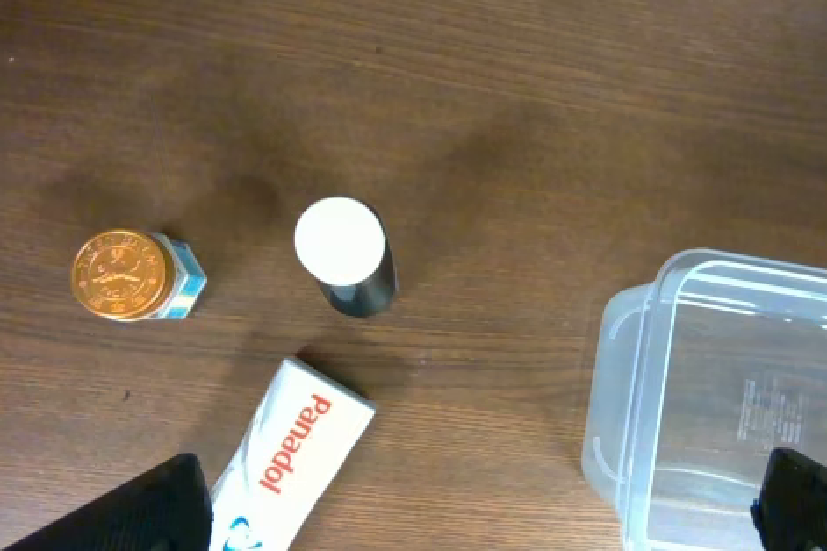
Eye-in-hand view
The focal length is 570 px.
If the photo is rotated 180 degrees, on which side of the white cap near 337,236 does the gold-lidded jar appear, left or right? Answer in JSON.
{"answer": "right"}

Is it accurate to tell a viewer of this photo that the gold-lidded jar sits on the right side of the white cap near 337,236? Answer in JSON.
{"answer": "no"}

